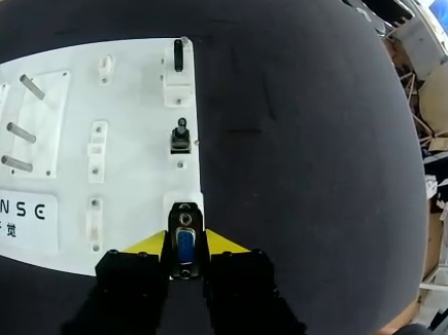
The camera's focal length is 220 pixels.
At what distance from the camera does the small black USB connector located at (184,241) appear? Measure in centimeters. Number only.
10.1
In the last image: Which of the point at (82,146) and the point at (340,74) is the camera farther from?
point at (340,74)
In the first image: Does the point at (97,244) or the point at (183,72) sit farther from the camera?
point at (183,72)
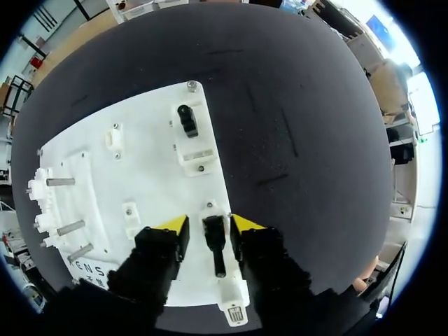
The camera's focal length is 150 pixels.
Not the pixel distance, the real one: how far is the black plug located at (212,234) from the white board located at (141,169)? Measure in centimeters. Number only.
8.5
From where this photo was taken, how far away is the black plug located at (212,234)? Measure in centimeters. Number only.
9.8
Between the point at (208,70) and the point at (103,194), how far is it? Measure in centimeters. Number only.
17.6
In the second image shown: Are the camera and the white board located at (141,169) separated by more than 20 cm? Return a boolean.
false
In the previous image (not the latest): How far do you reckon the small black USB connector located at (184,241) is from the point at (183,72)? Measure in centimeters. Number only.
15.4
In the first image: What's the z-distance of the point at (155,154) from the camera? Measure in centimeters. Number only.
18.9
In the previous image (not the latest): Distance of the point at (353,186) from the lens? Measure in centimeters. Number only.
24.3
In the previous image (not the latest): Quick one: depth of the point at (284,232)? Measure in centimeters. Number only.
21.2
